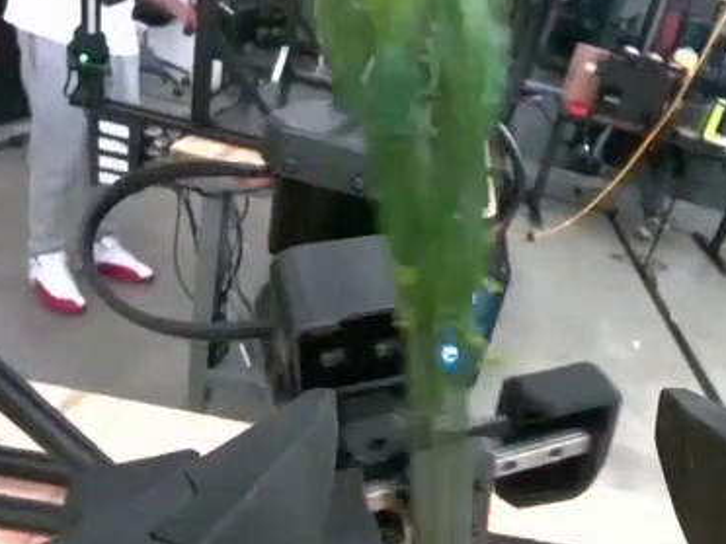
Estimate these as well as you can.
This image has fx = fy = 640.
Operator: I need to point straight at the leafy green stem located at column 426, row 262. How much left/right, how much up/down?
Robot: 0.016 meters to the left, then 0.024 meters up
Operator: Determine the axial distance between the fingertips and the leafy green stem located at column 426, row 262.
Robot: about 0.015 meters
